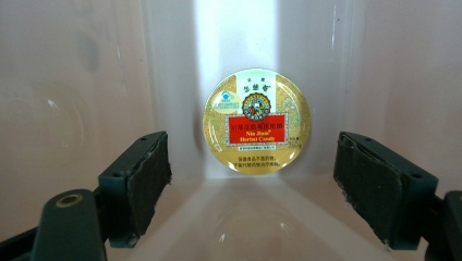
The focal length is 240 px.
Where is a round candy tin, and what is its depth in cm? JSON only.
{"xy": [257, 119], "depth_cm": 15.1}
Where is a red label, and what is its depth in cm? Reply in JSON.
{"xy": [264, 132], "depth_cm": 15.2}
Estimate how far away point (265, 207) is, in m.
0.155
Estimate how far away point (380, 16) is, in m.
0.157
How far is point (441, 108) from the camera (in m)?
0.174
